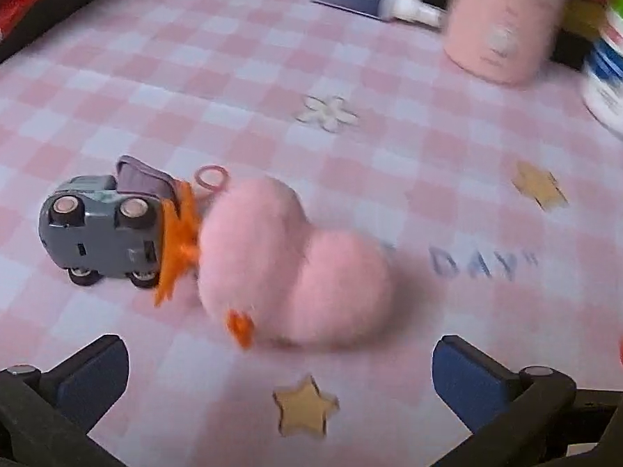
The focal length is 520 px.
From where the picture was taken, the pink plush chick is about 189 millimetres away.
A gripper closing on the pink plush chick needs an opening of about 71 millimetres.
